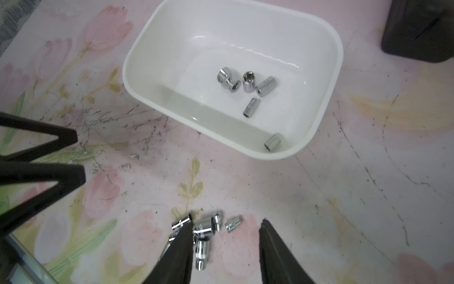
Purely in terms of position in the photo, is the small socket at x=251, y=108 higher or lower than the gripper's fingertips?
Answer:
higher
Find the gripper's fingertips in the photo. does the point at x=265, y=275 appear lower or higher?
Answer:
lower
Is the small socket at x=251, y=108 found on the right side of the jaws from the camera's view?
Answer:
yes
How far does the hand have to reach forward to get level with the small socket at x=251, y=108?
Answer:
164 mm
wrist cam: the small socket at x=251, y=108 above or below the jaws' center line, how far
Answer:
23 mm up
